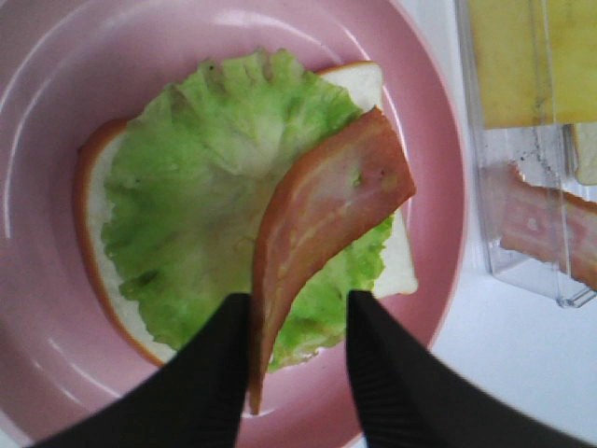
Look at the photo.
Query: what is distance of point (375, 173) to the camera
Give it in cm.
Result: 18.4 cm.
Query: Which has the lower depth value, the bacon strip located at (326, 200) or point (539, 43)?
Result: The bacon strip located at (326, 200).
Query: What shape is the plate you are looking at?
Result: The plate is round.
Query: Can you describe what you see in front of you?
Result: A pink plate holds a slice of white bread topped with a green lettuce leaf and a strip of bacon. To the right, a clear plastic container holds more food, including something yellow and more bacon. Two dark, blurry gripper fingers reach in from the bottom edge.
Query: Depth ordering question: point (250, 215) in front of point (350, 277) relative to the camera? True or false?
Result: True.
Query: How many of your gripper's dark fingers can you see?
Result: Two
